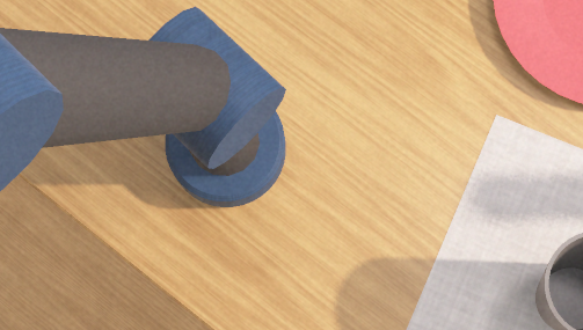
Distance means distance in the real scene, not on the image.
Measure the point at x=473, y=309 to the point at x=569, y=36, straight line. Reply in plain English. I'd say 23.0 cm.
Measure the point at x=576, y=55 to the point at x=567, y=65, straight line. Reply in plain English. I'd say 1.4 cm.
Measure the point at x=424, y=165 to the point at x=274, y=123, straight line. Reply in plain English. I'd say 12.5 cm.
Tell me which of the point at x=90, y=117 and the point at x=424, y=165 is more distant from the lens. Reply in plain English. The point at x=424, y=165 is further away.
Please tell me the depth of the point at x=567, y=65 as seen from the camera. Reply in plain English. I'd estimate 98.8 cm.
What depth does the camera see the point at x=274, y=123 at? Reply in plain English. I'd say 96.0 cm.
